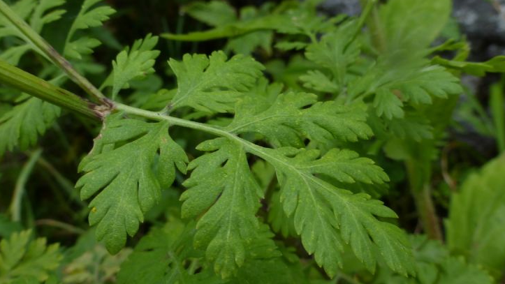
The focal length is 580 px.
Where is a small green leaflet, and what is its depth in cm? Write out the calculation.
Pixel: (299, 119)
Opposite edges: (235, 115), (369, 128)
Size in the image = √((369 - 235)² + (128 - 115)²) = 135 px
True size ≈ 3.9 cm
Distance = focal length · true size / size in the image = 580 · 3.9 / 135 = 16.8 cm
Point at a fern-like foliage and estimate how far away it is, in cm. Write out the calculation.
Pixel: (230, 175)
Opposite edges: (98, 144), (393, 215)
Size in the image = √((393 - 98)² + (215 - 144)²) = 303 px
True size ≈ 8.4 cm
Distance = focal length · true size / size in the image = 580 · 8.4 / 303 = 16.1 cm
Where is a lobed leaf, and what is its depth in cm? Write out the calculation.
Pixel: (128, 177)
Opposite edges: (100, 238), (153, 123)
Size in the image = √((153 - 100)² + (238 - 123)²) = 127 px
True size ≈ 3.5 cm
Distance = focal length · true size / size in the image = 580 · 3.5 / 127 = 16.0 cm
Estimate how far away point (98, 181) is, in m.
0.160
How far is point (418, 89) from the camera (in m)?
0.190
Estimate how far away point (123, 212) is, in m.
0.154
